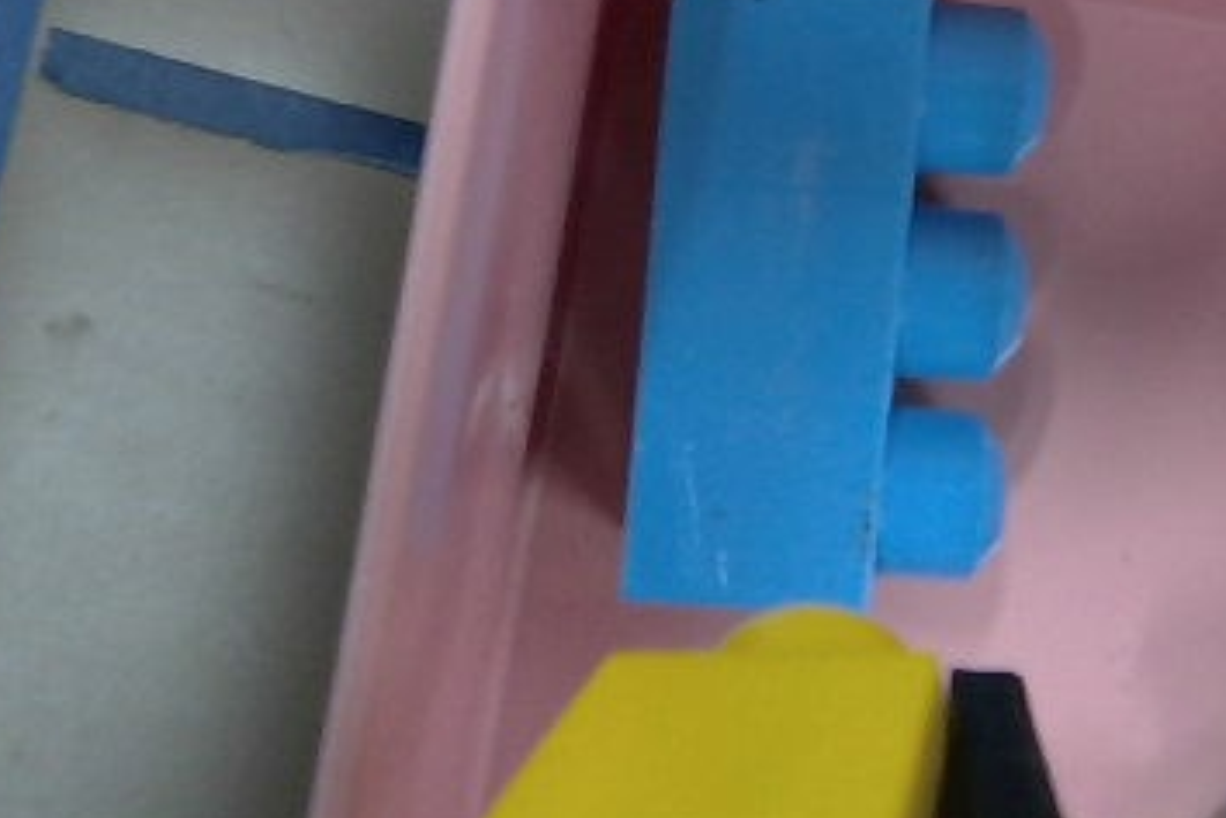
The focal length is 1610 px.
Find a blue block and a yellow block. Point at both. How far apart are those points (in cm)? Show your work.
Blue block: pixel (808, 292), depth ≈ 23.5 cm
Yellow block: pixel (763, 764), depth ≈ 12.7 cm
Difference across the image ≈ 3.0 cm
Depth difference = 23.5 - 12.7 = 10.8 cm
Straight-line distance = √(difference across the image² + depth difference²) = √(3.0² + 10.8²) = 11.2 cm
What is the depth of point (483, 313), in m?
0.18
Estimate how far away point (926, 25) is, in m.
0.23
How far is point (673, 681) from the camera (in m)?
0.14
